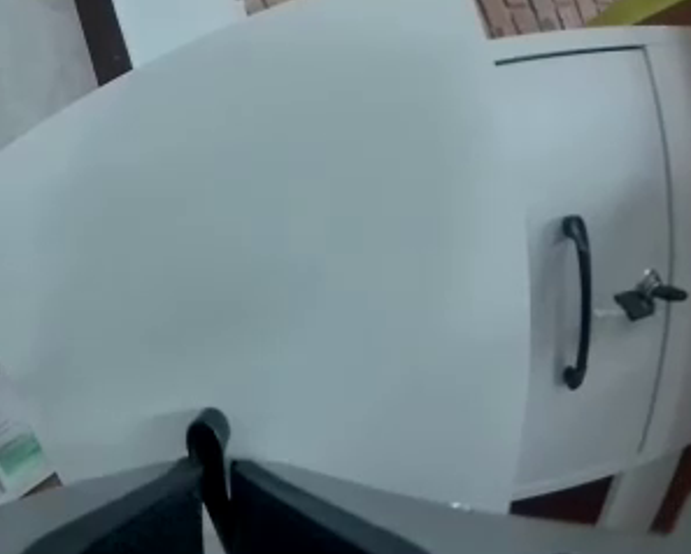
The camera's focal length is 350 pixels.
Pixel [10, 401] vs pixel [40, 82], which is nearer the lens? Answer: Closer: pixel [10, 401]
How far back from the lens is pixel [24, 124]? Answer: The camera is 36.6 centimeters from pixel [24, 124].
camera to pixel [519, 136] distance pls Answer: Estimated at 20.8 centimeters.
